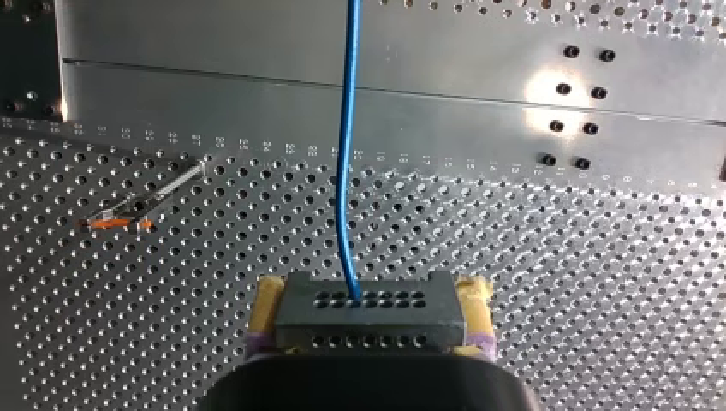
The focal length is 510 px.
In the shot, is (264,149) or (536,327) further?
(536,327)

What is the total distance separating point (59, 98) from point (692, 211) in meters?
0.559

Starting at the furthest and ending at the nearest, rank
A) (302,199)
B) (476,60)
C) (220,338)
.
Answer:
(220,338) → (302,199) → (476,60)

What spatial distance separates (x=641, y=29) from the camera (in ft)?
1.382

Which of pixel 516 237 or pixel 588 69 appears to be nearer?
pixel 588 69

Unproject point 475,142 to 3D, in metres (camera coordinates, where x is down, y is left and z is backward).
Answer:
(-0.067, -0.096, -0.448)

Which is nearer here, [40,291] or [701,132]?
[701,132]

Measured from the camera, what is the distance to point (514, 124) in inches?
17.45

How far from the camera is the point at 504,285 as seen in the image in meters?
0.492

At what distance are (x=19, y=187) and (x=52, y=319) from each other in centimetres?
13.1

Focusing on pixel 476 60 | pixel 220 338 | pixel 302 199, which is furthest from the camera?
pixel 220 338

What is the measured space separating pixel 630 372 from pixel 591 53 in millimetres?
316

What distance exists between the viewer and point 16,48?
415 mm

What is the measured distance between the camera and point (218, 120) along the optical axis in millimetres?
439

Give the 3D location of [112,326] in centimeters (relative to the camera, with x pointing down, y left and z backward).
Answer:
(10.2, 24.3, -49.8)

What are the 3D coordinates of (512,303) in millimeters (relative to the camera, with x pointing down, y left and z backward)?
(81, -142, -496)

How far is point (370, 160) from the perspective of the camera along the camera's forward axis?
451 mm

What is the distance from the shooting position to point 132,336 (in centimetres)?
50.0

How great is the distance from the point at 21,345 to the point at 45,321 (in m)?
0.040

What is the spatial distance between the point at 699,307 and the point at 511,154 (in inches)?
9.65

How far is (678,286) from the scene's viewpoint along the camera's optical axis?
49.2 centimetres

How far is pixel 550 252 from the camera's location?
1.577 feet

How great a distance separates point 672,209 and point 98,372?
56.6 centimetres
